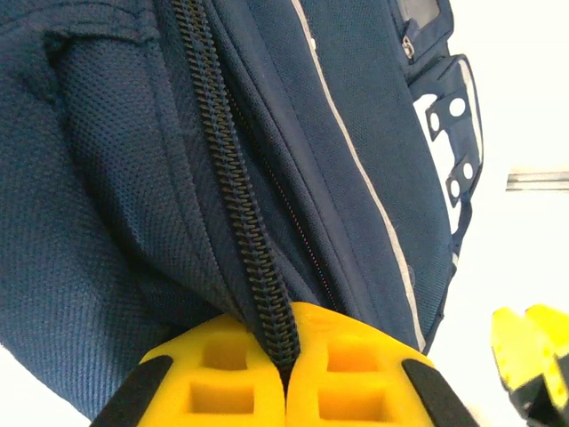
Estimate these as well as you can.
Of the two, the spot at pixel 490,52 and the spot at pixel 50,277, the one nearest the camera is the spot at pixel 50,277.
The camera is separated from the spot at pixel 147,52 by 6.7 cm.
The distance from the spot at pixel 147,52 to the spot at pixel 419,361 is 7.8 cm.
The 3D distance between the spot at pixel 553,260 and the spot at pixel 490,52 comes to 42.6 cm.
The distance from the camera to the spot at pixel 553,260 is 66.5 cm.
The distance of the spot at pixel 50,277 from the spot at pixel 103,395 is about 2.9 cm.
